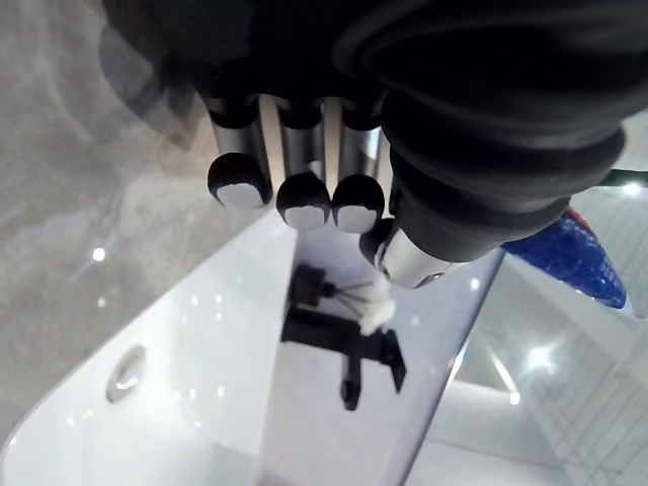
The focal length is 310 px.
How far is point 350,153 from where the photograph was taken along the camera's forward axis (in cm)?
11.1

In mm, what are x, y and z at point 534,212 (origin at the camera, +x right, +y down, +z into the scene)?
(40, -8, 61)

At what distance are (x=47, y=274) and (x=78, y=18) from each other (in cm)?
12.0

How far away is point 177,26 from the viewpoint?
2.51 inches

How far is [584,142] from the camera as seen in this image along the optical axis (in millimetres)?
48

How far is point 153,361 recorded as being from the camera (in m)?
0.34

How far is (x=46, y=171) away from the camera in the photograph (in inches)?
4.49

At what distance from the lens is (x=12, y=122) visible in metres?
0.07

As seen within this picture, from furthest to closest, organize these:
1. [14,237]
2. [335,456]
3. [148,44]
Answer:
[335,456] > [14,237] > [148,44]

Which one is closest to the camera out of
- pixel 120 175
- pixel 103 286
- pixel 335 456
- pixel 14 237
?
pixel 14 237

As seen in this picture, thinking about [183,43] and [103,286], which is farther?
[103,286]

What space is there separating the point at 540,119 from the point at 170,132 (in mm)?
155

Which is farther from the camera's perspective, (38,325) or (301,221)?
(38,325)

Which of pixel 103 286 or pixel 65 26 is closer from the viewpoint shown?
pixel 65 26

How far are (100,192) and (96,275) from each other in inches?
2.06

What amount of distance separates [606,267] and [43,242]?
23.7cm

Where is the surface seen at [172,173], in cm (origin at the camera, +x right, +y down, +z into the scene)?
(-8.6, -4.3, 16.5)

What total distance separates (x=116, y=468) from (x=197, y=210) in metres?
0.28

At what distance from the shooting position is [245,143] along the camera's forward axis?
0.350ft

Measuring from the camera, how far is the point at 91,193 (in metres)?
0.14

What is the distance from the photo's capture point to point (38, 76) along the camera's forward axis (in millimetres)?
66

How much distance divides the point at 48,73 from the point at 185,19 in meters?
0.04

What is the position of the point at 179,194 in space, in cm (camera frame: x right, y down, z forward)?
(-9.0, -3.5, 18.0)
